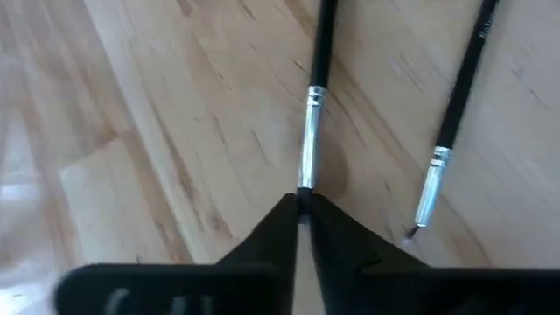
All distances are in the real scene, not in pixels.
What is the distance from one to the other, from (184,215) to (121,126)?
0.178ft

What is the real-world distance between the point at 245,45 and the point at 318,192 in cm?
7.5

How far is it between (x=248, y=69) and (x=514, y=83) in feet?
0.35

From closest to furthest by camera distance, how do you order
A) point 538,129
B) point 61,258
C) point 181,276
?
point 181,276
point 538,129
point 61,258

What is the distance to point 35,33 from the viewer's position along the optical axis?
154 mm

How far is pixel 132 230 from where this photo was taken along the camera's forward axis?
0.12 m

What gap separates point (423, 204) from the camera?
104 millimetres

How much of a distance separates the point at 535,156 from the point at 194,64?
0.14m

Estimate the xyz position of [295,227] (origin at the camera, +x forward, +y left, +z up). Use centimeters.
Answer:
(7.6, -0.4, -1.8)

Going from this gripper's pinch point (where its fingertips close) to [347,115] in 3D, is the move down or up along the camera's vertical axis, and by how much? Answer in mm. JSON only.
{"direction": "up", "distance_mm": 37}

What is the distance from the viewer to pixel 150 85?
0.441ft

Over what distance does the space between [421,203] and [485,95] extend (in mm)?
49

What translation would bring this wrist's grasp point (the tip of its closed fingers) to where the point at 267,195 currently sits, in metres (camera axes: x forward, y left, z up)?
(0.005, 0.016, 0.005)

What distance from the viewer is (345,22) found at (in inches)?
4.91

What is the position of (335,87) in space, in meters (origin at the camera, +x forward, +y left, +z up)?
(0.119, -0.023, 0.030)

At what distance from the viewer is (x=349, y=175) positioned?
4.36 inches

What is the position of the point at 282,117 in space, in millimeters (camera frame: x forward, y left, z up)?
(120, 0, 18)

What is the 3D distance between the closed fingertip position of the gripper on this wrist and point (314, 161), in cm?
1.9

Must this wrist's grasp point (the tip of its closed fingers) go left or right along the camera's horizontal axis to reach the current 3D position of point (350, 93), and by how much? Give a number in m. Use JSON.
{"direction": "right", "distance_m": 0.018}

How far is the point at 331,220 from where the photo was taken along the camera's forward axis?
3.25 inches

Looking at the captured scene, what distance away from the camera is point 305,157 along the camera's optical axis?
11.2cm

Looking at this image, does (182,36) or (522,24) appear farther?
(182,36)

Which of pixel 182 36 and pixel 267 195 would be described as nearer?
pixel 267 195

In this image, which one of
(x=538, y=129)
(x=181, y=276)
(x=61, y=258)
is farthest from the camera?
(x=61, y=258)

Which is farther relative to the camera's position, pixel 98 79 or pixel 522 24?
pixel 98 79

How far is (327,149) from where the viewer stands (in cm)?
11.4

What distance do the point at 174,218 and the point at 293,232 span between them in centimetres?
6.6
